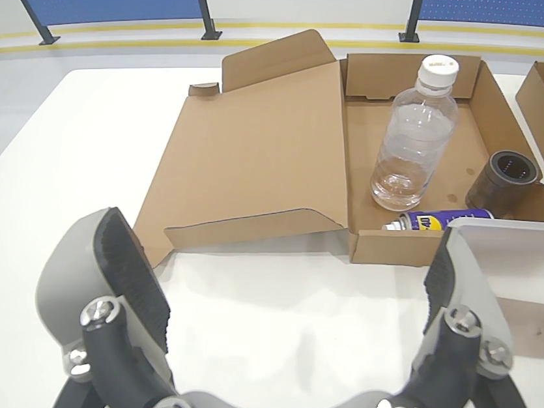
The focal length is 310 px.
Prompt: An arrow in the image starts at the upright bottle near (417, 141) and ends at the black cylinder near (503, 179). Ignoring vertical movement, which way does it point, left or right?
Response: right

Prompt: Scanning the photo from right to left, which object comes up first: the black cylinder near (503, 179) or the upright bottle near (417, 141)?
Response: the black cylinder

